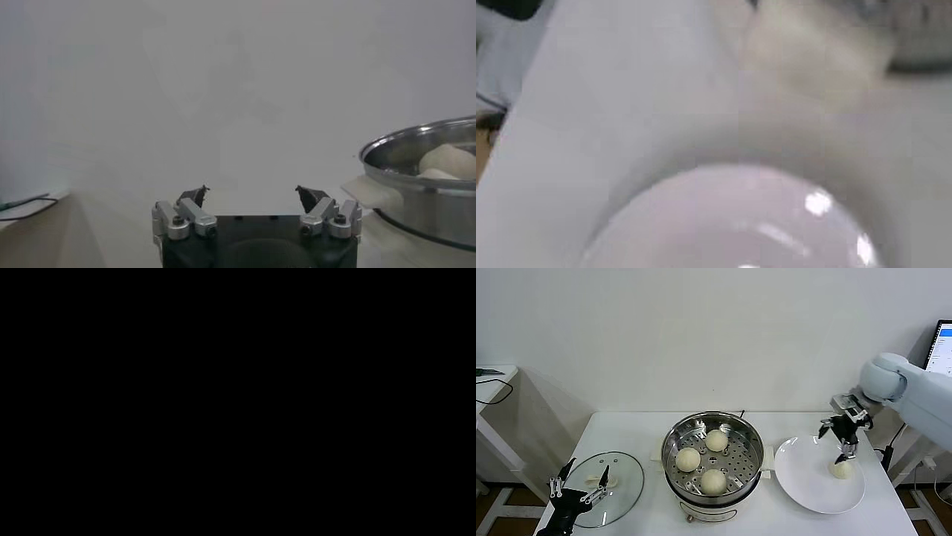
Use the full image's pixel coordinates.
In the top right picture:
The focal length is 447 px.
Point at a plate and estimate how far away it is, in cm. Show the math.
Pixel: (713, 245)
Edge pixels: (589, 248), (873, 248)
Size in pixels = 873 − 589 = 284 px
True size ≈ 27.2 cm
Depth = focal length × true size / size in pixels = 447 × 27.2 / 284 = 42.8 cm
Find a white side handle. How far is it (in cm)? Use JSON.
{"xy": [818, 40], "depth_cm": 25.4}
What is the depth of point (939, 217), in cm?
47.2
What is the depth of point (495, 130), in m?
1.039
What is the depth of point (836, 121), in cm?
46.2
